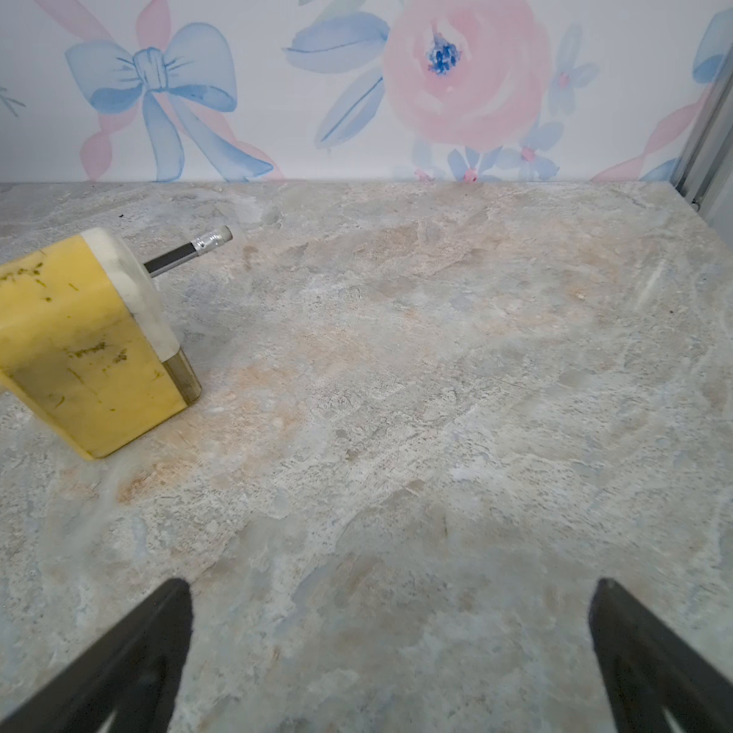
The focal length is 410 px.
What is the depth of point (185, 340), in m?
0.25
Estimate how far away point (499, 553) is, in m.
0.17
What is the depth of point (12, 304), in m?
0.15
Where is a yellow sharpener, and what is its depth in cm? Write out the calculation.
Location: (51, 329)
Opposite edges: (28, 255), (69, 444)
Size in pixels = √((69 − 28)² + (444 − 255)²) = 193 px
Actual size ≈ 7.6 cm
Depth = focal length × actual size / size in pixels = 410 × 7.6 / 193 = 16.1 cm
